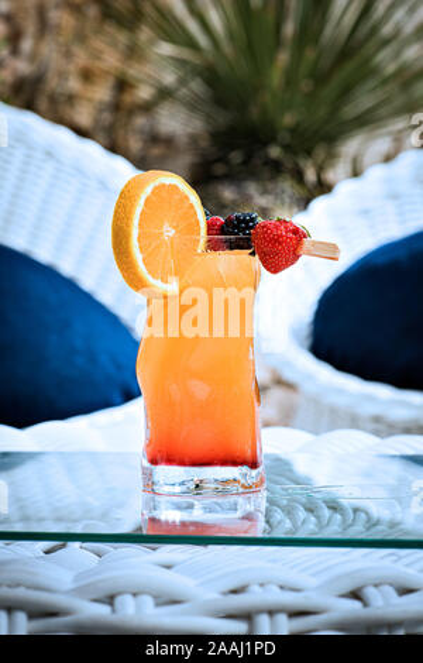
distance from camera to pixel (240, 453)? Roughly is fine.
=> 0.63m.
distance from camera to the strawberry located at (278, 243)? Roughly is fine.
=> 0.61m.
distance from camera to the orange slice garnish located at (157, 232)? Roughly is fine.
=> 0.65m.
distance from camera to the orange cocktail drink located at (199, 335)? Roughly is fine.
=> 0.64m.
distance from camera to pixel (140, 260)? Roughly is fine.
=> 0.64m.
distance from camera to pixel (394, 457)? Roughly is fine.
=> 0.75m.
